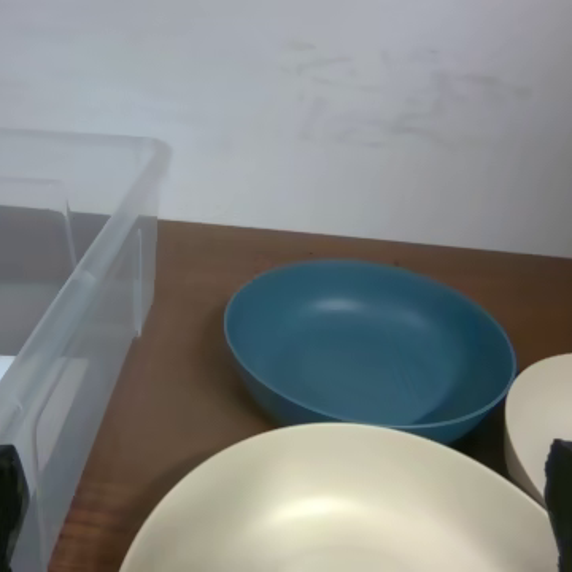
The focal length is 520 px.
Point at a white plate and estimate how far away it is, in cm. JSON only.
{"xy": [329, 498], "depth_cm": 28.1}
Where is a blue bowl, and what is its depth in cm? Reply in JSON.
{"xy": [364, 347], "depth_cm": 42.1}
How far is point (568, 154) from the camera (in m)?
0.567
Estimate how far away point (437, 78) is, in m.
0.539
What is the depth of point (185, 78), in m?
0.554
